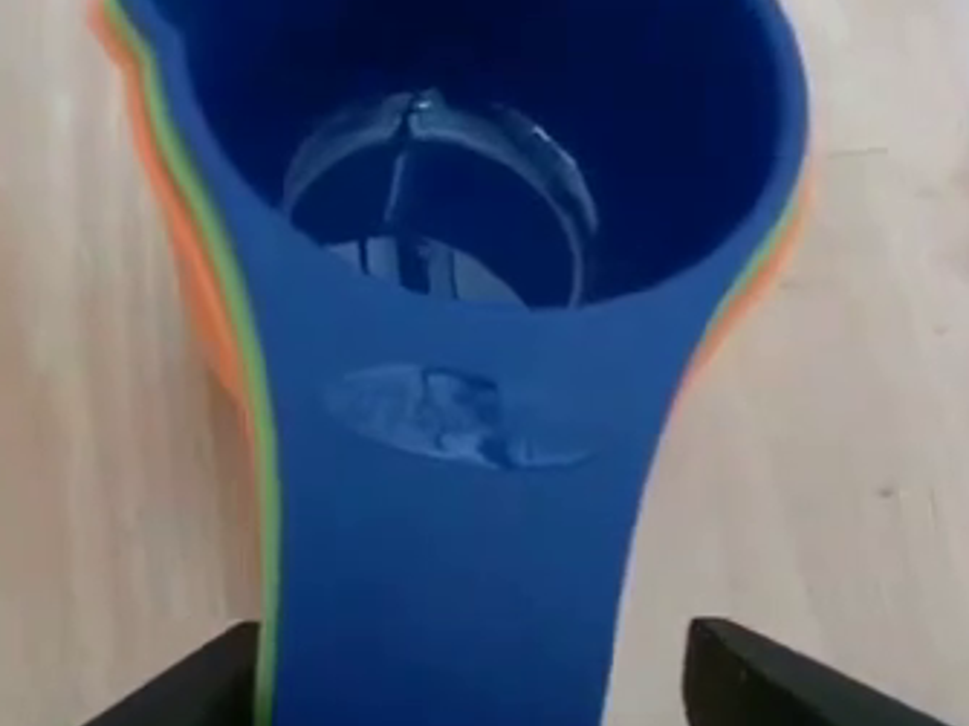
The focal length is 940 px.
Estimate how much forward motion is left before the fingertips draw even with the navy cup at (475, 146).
5.7 centimetres

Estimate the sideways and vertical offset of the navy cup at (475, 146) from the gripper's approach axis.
right 0.3 centimetres, then up 5.6 centimetres

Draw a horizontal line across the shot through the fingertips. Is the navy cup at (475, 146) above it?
yes

